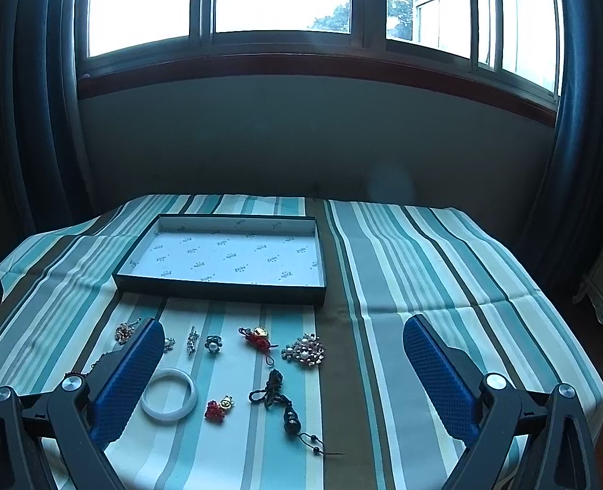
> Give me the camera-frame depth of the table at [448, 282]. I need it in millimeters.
469
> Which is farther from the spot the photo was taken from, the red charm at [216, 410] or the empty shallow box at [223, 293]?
empty shallow box
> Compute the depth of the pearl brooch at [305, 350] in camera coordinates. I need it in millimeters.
337
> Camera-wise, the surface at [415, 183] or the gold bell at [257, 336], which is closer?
gold bell at [257, 336]
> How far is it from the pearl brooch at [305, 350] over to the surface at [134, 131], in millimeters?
954
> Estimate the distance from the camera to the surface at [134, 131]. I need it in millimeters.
860
